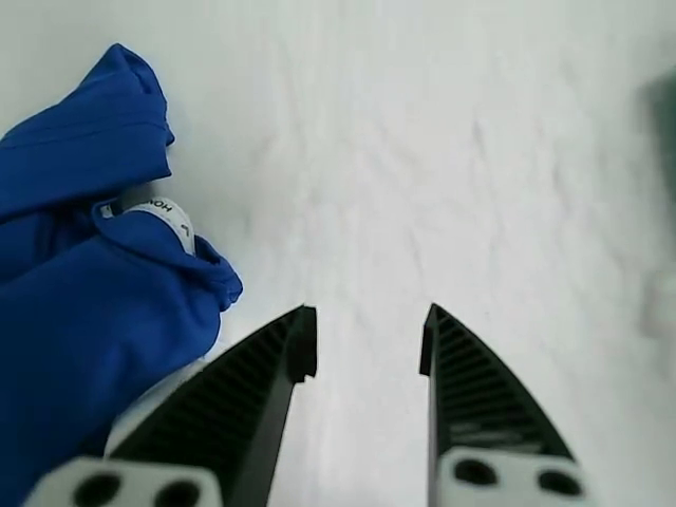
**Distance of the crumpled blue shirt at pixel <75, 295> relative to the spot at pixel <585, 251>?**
approximately 0.212 m

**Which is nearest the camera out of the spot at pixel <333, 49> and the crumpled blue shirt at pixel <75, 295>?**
the crumpled blue shirt at pixel <75, 295>

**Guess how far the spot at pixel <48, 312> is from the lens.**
approximately 0.185 m

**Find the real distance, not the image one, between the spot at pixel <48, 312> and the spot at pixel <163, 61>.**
approximately 0.126 m

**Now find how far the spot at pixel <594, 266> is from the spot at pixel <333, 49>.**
approximately 0.151 m

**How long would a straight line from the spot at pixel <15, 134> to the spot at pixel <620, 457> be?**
approximately 0.300 m

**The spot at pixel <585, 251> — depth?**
approximately 0.208 m

